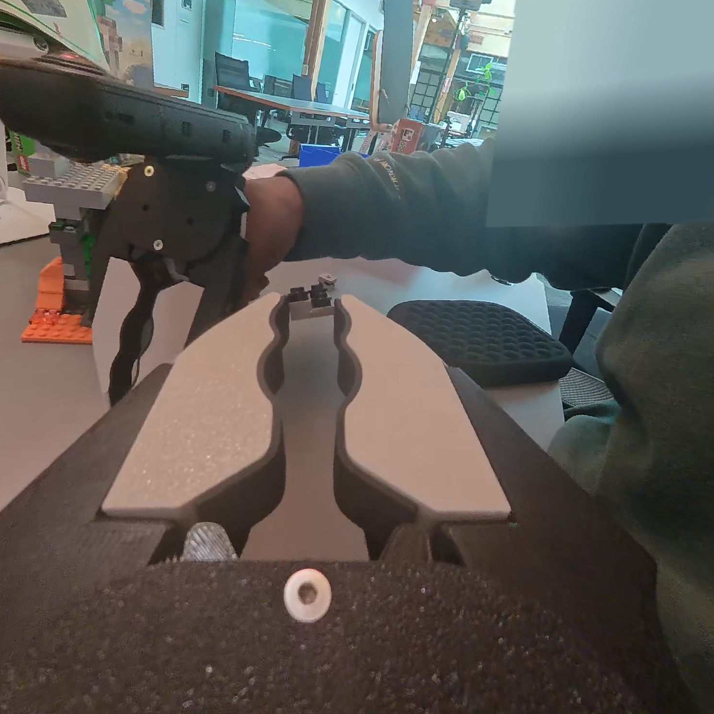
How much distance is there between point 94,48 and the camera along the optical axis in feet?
1.24

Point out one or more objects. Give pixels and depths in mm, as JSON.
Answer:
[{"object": "build", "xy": [66, 265], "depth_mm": 267}]

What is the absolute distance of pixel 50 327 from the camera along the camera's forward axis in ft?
0.84

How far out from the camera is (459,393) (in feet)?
0.30

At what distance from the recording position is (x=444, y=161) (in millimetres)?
293

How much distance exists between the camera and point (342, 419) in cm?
8.1

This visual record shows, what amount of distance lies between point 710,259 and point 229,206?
0.818 ft

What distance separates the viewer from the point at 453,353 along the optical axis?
0.35 meters

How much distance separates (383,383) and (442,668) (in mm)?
52

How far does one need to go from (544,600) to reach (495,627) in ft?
0.04

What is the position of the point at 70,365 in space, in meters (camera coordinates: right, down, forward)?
(-0.193, 0.005, 0.242)

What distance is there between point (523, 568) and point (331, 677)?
0.103 feet

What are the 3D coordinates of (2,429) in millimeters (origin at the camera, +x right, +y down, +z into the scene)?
(-192, 39, 193)

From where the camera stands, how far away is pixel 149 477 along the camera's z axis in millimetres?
65

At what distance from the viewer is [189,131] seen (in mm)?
157
